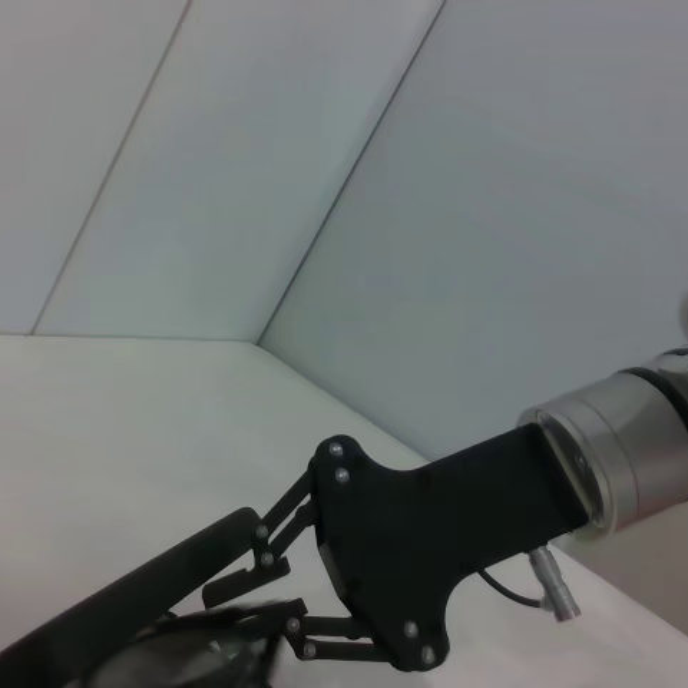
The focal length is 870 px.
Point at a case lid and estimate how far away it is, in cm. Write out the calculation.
Location: (102, 615)
Endpoints: (97, 592), (127, 640)
Span in the image = √((127 − 97)² + (640 − 592)²) = 57 px
Actual span ≈ 1.6 cm
Distance from the camera = focal length × actual span ÷ span in the image = 870 × 1.6 ÷ 57 = 24.4 cm
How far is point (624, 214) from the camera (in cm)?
85.6
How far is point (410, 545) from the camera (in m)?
0.33
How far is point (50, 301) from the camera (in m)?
0.66
